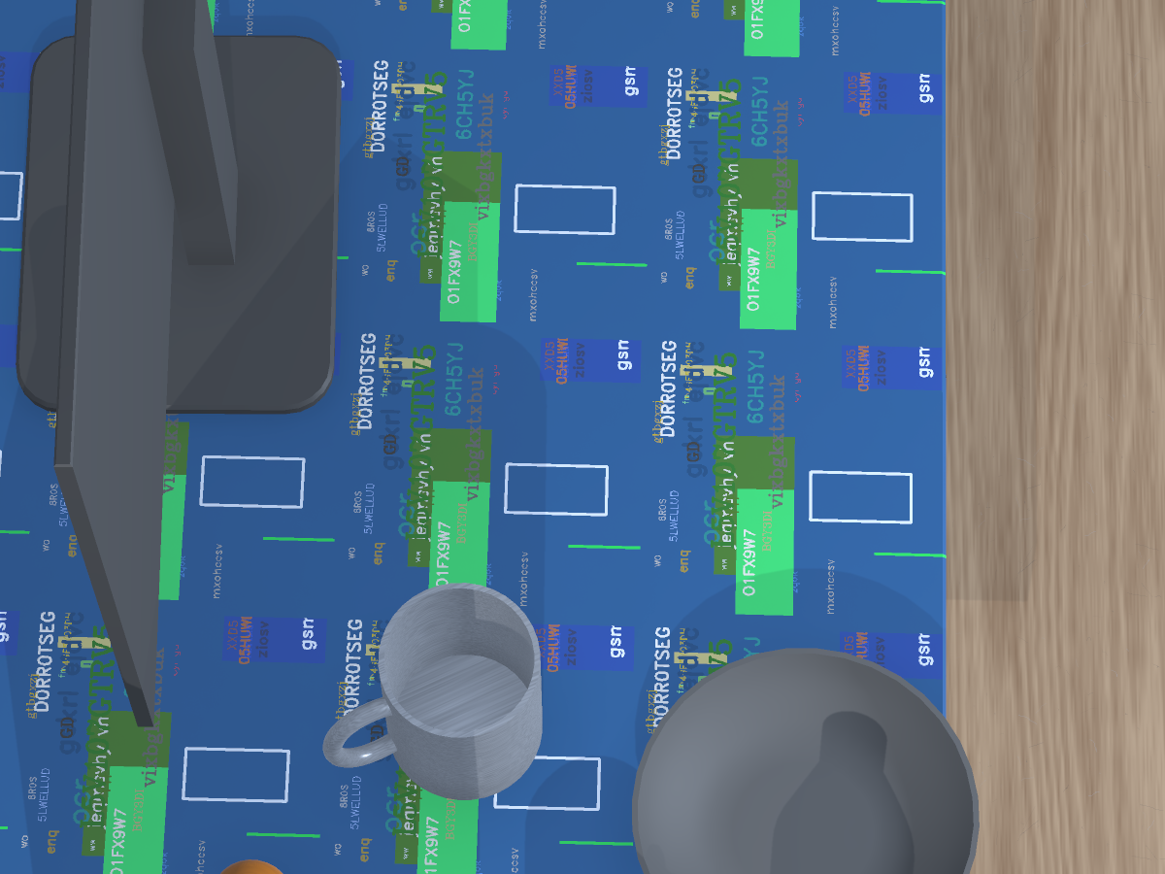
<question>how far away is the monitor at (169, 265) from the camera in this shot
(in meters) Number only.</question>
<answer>2.33</answer>
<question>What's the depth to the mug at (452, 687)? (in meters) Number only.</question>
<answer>2.35</answer>
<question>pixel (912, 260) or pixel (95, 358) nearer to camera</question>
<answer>pixel (95, 358)</answer>
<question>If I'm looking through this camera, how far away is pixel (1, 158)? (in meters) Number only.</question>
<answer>2.46</answer>
